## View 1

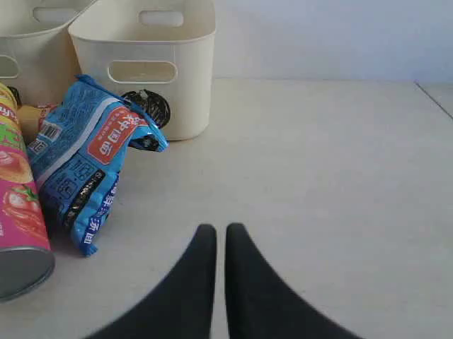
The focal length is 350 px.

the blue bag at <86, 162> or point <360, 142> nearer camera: blue bag at <86, 162>
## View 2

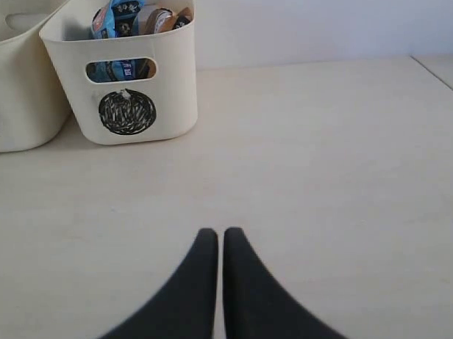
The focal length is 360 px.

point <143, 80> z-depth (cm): 41.9
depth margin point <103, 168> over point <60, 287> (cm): 13.1
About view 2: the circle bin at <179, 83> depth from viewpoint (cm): 43.8
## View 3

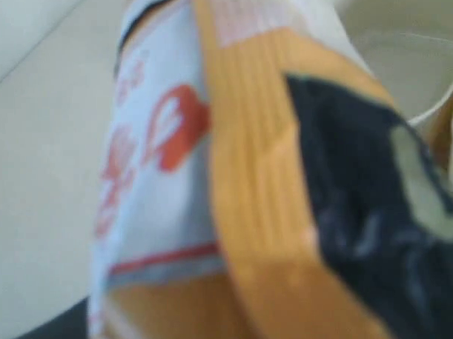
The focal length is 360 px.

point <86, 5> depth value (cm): 88.2
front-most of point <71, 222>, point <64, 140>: point <71, 222>
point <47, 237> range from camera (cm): 54.6
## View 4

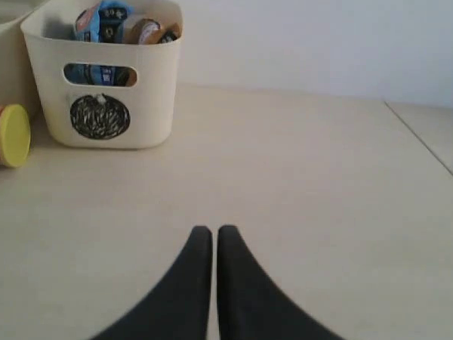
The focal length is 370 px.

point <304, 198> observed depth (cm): 44.0
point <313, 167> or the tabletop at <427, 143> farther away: tabletop at <427, 143>
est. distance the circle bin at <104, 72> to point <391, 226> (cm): 37.6
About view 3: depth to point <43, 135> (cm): 67.7
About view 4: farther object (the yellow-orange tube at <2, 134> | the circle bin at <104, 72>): circle bin
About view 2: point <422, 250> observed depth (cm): 32.4
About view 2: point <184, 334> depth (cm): 6.3
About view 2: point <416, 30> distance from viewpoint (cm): 63.8
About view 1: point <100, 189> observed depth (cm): 32.4
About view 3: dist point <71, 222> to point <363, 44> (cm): 48.5
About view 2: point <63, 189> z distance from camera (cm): 41.7
